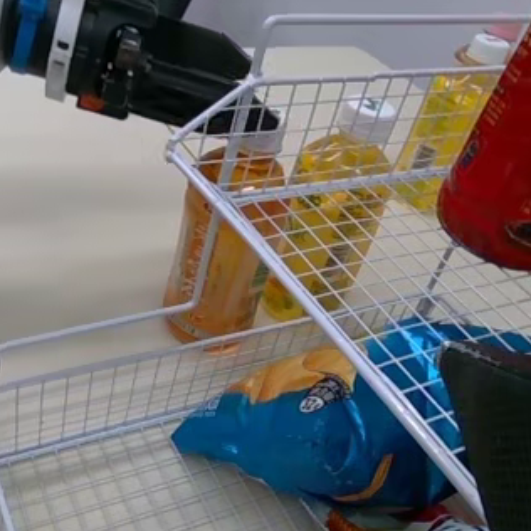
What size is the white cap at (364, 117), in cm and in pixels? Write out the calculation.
Actual span ≈ 3.0 cm
Edges: (340, 111), (394, 124)
Apparent span = √((394 − 340)² + (124 − 111)²) = 56 px
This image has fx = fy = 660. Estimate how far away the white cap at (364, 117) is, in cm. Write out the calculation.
Depth = focal length × actual span / apparent span = 660 × 3.0 / 56 = 35.4 cm
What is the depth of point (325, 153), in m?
0.375
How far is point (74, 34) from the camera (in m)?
0.302
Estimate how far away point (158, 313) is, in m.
0.319
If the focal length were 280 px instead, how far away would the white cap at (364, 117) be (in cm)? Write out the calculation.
Depth = focal length × actual span / apparent span = 280 × 3.0 / 56 = 15.0 cm
